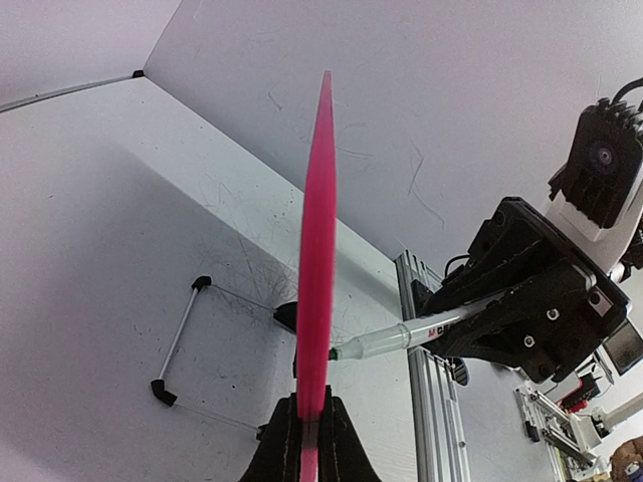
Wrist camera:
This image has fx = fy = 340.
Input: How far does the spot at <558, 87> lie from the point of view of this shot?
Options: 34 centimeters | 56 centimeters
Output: 56 centimeters
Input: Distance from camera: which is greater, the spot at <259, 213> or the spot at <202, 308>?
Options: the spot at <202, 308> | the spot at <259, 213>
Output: the spot at <259, 213>
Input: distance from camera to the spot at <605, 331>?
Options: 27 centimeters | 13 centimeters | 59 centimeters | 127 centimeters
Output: 13 centimeters
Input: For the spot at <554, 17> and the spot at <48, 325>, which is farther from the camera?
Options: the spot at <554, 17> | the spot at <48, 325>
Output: the spot at <554, 17>
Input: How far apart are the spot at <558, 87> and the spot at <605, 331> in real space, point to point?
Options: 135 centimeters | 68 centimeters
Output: 68 centimeters
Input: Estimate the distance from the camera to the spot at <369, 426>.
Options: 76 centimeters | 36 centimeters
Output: 36 centimeters
